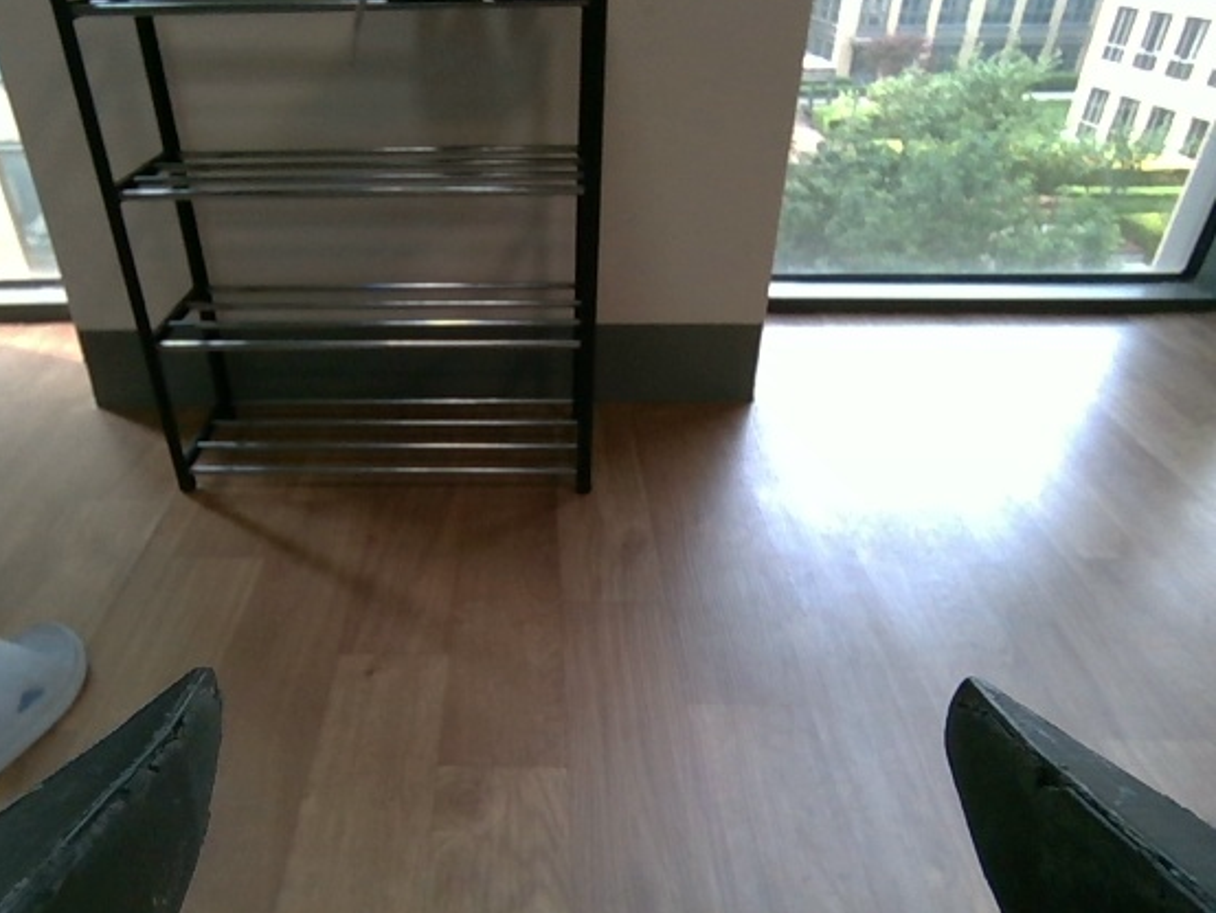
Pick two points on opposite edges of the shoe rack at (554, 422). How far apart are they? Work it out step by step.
True size ≈ 52.5 cm
Edges: (110, 229), (598, 229)
Apparent size = 598 - 110 = 488 px
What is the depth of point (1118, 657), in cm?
81.1
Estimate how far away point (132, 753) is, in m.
0.08
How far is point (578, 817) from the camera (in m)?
0.68
